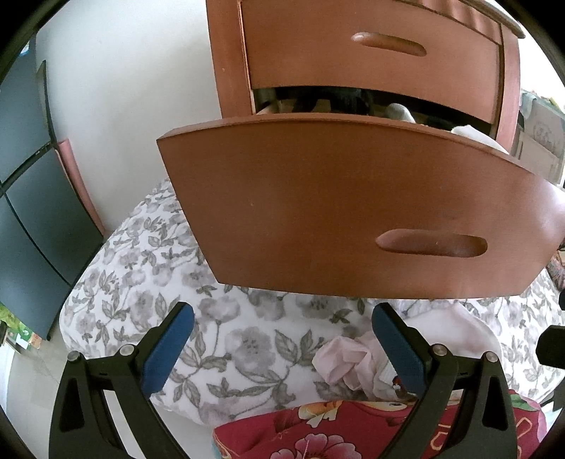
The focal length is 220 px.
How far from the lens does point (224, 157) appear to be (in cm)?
9.9

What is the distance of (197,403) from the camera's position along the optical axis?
0.194 meters

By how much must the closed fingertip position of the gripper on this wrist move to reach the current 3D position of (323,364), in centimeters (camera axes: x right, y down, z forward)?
(4.7, 10.3, 8.0)

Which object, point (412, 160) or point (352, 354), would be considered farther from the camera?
point (352, 354)

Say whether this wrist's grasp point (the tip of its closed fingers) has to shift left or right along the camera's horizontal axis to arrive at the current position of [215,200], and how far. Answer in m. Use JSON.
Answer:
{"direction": "left", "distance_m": 0.038}

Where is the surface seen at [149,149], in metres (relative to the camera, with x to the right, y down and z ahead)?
(-0.565, -0.394, 0.744)

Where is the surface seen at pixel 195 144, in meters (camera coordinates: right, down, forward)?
(-0.044, -0.049, 0.097)

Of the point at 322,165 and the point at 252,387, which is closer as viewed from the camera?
the point at 322,165

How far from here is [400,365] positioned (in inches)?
2.63

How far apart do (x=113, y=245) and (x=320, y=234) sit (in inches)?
21.27

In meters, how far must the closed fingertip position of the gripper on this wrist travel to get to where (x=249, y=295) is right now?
0.188

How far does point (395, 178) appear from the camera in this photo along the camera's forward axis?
3.35 inches

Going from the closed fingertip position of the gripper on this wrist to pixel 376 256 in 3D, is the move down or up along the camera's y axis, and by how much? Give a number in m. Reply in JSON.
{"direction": "up", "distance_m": 0.026}

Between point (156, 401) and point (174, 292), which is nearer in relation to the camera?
point (156, 401)

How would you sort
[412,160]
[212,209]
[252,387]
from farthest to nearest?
[252,387] > [212,209] > [412,160]

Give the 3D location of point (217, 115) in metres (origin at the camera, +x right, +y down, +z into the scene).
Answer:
(-0.214, -0.419, 0.612)

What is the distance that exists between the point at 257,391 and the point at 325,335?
0.110 metres

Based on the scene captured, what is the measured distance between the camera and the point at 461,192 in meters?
0.082

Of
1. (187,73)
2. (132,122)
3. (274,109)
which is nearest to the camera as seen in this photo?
(274,109)

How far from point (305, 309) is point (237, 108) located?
28.2 cm

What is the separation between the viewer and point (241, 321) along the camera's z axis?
0.910ft

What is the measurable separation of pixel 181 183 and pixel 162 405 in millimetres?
276

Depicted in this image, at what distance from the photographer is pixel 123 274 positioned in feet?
1.167

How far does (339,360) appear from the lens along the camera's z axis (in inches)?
8.07

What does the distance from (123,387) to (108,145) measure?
1.185 metres

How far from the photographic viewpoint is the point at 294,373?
0.728 feet

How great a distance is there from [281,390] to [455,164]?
0.262 m
